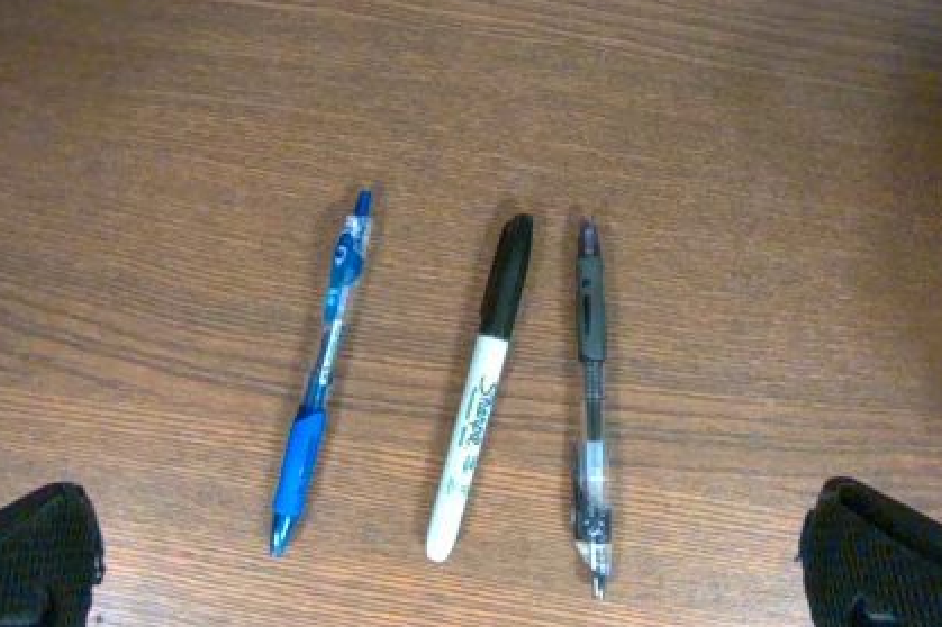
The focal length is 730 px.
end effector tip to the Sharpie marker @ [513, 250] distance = 198 mm
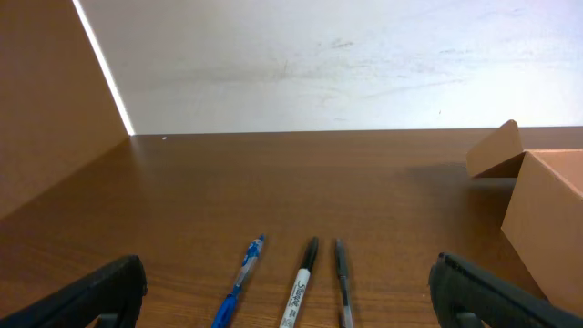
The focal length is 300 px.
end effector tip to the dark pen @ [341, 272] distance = 218 mm
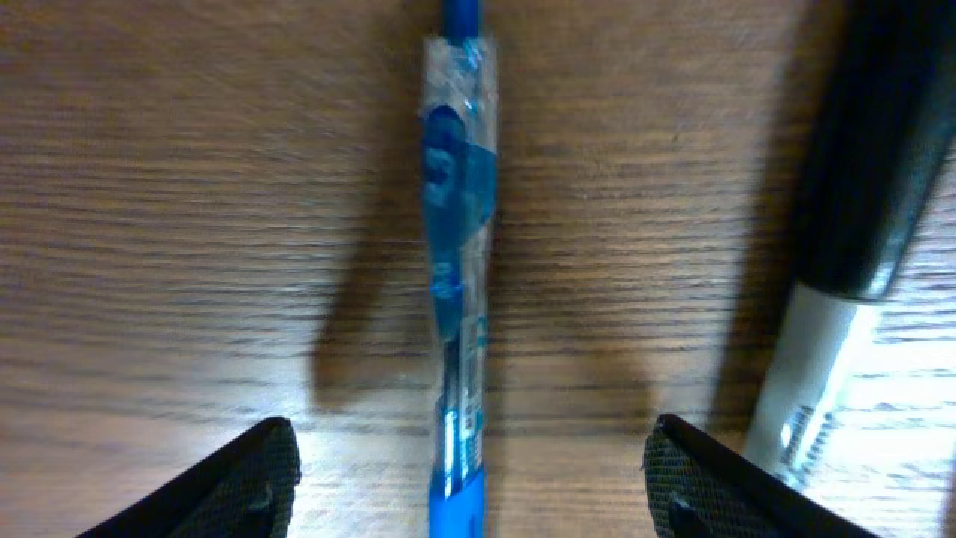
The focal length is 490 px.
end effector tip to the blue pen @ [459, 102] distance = 63 mm
